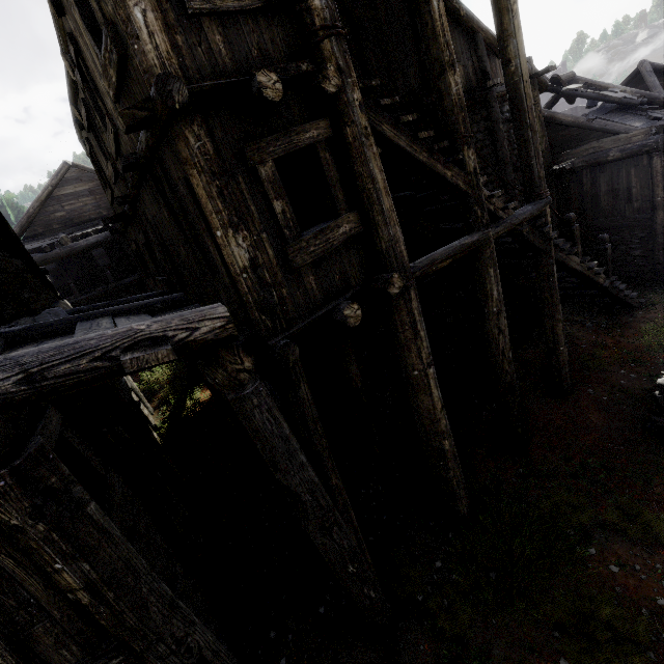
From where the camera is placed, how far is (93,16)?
425 centimetres

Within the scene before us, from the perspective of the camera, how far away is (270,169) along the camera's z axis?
4.04 m

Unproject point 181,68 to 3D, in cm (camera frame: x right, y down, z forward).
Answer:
(-158, -275, 347)

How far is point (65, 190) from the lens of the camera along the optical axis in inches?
669

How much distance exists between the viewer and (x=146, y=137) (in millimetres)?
3994

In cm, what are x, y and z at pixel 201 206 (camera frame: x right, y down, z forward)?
(-151, -145, 385)

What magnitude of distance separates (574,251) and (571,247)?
264 mm

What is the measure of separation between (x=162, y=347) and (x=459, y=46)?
34.9 feet

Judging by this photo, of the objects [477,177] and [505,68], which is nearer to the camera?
[477,177]

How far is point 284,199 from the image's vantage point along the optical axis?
416 cm

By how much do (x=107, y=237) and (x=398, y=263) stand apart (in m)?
16.6

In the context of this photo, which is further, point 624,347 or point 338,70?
point 624,347

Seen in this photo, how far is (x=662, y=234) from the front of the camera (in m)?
11.8

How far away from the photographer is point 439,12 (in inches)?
201

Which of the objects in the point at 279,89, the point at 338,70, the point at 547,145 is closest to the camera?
the point at 279,89

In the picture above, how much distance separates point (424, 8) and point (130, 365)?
6575 millimetres

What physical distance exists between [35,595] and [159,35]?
17.4ft

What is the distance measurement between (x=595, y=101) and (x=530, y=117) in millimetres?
10951

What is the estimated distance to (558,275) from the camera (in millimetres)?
10023

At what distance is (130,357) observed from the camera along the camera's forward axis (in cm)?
280

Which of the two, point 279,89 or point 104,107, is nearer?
point 279,89

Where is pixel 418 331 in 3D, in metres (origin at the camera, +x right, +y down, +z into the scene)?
(1.41, -0.01, 5.41)

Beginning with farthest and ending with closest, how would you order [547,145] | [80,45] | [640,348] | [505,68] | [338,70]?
[547,145]
[640,348]
[505,68]
[80,45]
[338,70]
